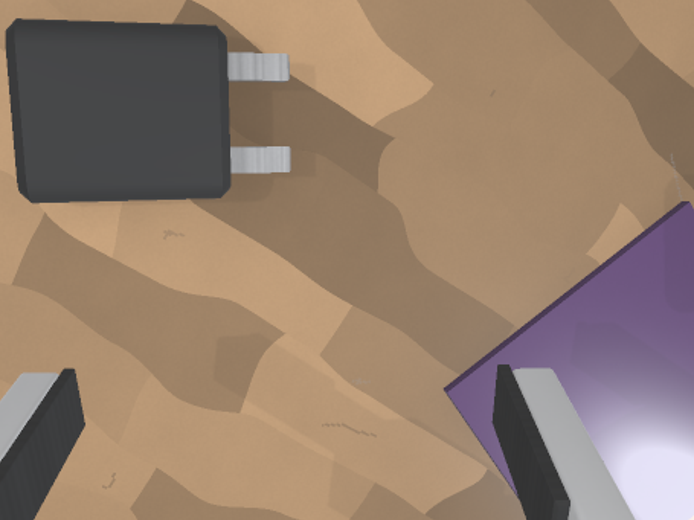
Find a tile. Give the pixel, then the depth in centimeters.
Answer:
(650, 374), 21.9 centimeters

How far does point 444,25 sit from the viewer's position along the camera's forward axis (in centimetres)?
18.4

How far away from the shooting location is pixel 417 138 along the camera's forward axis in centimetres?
18.8

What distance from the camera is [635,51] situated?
0.662 feet

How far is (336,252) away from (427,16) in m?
0.067

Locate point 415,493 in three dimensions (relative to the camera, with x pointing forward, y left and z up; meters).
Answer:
(0.206, -0.021, -0.070)

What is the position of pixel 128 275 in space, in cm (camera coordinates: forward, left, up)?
(17.2, 5.6, -0.4)

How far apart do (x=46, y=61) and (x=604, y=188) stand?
156 mm

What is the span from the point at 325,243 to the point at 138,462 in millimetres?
78

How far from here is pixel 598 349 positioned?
21.2cm

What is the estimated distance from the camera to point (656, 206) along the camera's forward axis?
0.698ft

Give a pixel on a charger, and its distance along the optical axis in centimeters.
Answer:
[130,110], 15.0 centimeters

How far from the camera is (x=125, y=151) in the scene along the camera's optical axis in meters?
0.151

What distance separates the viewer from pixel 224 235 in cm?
17.7

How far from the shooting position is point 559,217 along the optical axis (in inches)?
8.03
